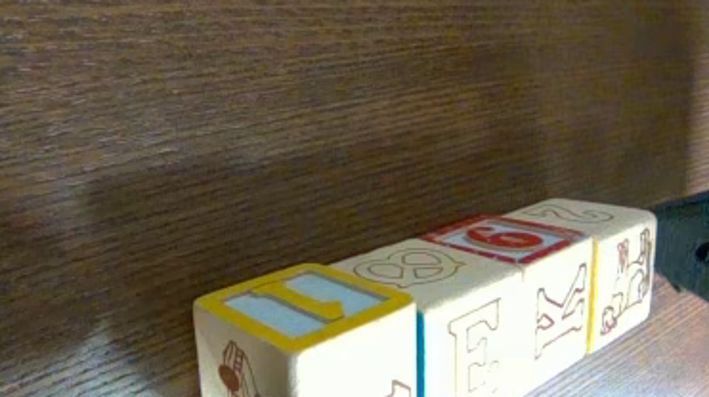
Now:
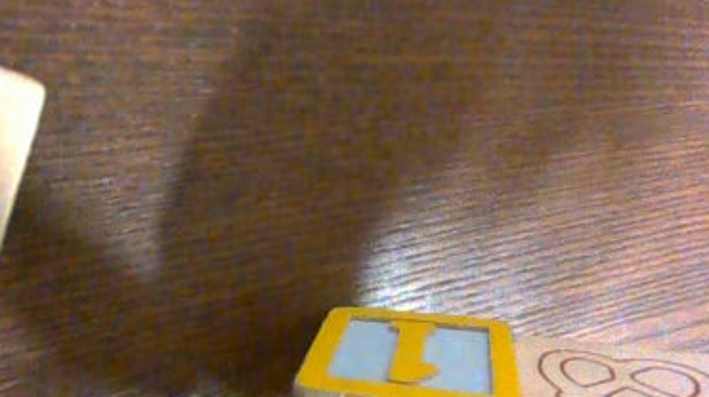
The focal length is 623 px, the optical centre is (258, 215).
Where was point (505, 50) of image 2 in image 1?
out of view
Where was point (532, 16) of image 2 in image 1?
out of view
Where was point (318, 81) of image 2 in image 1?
[16, 38]
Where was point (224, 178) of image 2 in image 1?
out of view
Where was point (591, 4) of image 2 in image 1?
out of view
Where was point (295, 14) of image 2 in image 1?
out of view
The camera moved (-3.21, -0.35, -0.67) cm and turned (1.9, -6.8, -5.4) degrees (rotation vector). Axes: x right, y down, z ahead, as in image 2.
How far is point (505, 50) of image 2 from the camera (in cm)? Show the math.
Same point in image 1: out of view, so can't triangulate
Estimated depth ≈ 12.1 cm
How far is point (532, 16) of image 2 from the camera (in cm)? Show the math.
Same point in image 1: out of view, so can't triangulate
Estimated depth ≈ 12.3 cm
